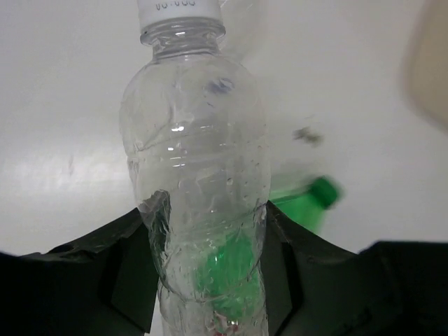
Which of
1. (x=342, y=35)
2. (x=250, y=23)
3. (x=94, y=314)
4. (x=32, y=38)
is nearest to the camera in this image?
(x=94, y=314)

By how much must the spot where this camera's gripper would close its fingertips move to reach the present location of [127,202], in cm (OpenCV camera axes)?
(-9.0, 1.4, 12.3)

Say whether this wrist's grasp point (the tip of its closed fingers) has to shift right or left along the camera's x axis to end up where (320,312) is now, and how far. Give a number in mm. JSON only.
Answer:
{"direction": "right", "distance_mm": 27}

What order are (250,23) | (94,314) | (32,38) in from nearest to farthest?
(94,314)
(32,38)
(250,23)

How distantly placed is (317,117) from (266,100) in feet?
0.213

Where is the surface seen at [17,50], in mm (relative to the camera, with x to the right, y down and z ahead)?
(-191, -111, 252)

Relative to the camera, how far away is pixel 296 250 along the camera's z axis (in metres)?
0.075

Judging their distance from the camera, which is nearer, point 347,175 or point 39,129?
point 39,129

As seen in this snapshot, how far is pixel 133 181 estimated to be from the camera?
0.897 feet

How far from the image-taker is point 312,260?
0.062m

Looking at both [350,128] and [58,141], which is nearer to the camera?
[58,141]

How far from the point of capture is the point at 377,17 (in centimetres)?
33.4

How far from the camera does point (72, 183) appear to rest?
0.262m

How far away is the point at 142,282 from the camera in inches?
4.07

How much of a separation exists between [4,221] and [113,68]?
0.176m

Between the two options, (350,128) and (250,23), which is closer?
(250,23)

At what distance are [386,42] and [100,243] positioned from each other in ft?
1.288

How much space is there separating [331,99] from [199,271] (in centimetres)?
27.5

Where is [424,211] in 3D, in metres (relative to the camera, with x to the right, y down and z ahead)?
(0.257, 0.053, 0.350)

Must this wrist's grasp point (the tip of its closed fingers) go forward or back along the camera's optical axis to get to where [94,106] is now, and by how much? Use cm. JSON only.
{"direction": "forward", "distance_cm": 11.6}

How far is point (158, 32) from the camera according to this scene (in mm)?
112

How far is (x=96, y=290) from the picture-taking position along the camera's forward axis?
67mm

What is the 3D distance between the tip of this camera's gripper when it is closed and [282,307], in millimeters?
74

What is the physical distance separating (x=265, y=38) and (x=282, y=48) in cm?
2.3

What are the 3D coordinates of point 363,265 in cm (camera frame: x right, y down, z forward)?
(2.1, 1.4, 4.1)

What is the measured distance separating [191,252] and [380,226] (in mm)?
302

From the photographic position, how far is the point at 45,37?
10.09 inches
